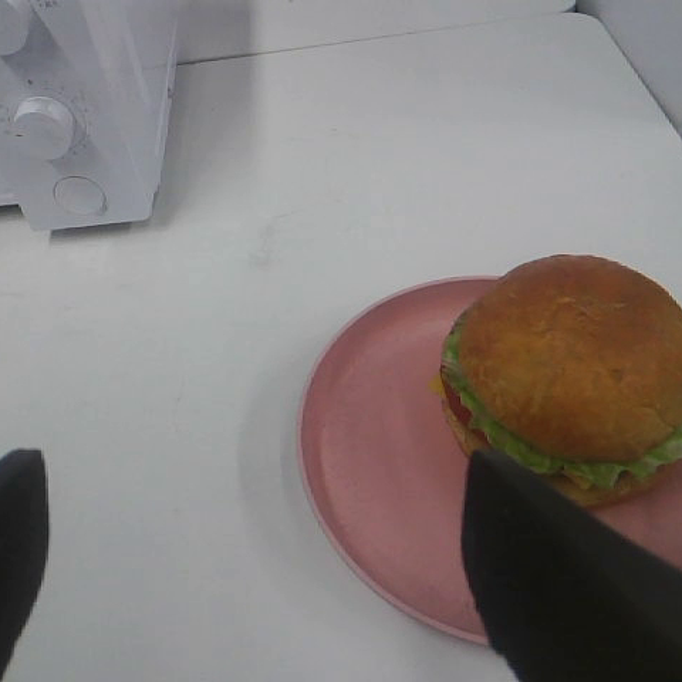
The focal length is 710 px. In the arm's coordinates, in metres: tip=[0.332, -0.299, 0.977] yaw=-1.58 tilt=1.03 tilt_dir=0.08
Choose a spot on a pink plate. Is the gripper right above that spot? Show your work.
Pink plate: at (381, 455)
Spot straight below the gripper: below the image
Error right in the image ~ 0.040 m
Error up in the image ~ 0.126 m
Image right, in the arm's axes = (cos(yaw), sin(yaw)) = (cos(-1.58), sin(-1.58)) = (-0.009, -1.000)
Image up, in the arm's axes = (-sin(yaw), cos(yaw)) = (1.000, -0.009)
Move = error right * image right + error up * image up = 0.040 * (-0.009, -1.000) + 0.126 * (1.000, -0.009) = (0.126, -0.041) m
Goal = tip + move = (0.332, -0.299) + (0.126, -0.041) = (0.458, -0.340) m
Distance to move = sqrt(0.126**2 + (-0.041)**2) = 0.133 m
Lined up (within 0.02 m)? 0.133 >= 0.02, so no
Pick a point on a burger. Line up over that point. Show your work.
Burger: at (571, 368)
Spot straight below the gripper: below the image
Error right in the image ~ 0.117 m
Error up in the image ~ 0.117 m
Image right, in the arm's axes = (cos(yaw), sin(yaw)) = (cos(-1.58), sin(-1.58)) = (-0.009, -1.000)
Image up, in the arm's axes = (-sin(yaw), cos(yaw)) = (1.000, -0.009)
Move = error right * image right + error up * image up = 0.117 * (-0.009, -1.000) + 0.117 * (1.000, -0.009) = (0.116, -0.118) m
Goal = tip + move = (0.332, -0.299) + (0.116, -0.118) = (0.448, -0.417) m
Distance to move = sqrt(0.116**2 + (-0.118)**2) = 0.165 m
Lined up before moving (within 0.02 m)? 0.165 >= 0.02, so no
